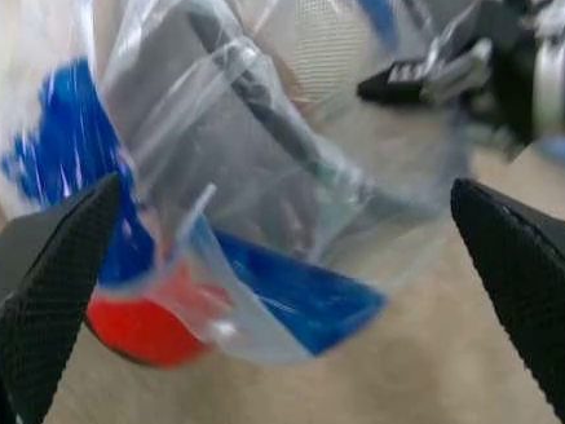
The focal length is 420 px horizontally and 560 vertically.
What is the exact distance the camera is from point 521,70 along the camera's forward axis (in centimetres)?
24.5

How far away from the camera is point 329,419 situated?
1.596 ft

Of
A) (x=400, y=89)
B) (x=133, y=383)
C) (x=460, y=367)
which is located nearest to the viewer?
(x=400, y=89)

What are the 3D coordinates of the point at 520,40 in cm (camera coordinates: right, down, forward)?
(13.4, -7.3, 24.3)

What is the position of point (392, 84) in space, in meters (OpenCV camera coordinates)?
(0.080, -0.071, 0.314)

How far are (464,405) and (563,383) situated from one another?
53.6 centimetres

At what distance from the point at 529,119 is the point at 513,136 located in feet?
0.05

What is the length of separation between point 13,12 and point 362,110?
1.206 ft

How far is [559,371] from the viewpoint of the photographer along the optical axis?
0.09 metres

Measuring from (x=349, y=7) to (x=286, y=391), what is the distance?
316 mm

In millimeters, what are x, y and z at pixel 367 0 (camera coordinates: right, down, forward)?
(69, -130, 343)

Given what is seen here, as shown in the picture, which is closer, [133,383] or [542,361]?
[542,361]

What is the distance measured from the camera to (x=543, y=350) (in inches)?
3.68

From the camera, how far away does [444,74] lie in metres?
0.27

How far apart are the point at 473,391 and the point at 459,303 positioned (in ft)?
0.38

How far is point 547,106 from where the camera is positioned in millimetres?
246

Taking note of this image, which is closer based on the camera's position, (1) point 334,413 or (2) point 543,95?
(2) point 543,95

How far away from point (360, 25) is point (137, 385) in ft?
1.11

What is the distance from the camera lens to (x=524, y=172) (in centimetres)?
99.5

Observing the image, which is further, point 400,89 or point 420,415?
point 420,415

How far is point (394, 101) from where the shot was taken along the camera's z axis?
0.32 meters

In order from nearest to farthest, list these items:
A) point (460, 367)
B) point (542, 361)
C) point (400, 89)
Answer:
point (542, 361)
point (400, 89)
point (460, 367)

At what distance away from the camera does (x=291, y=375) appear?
50.0cm
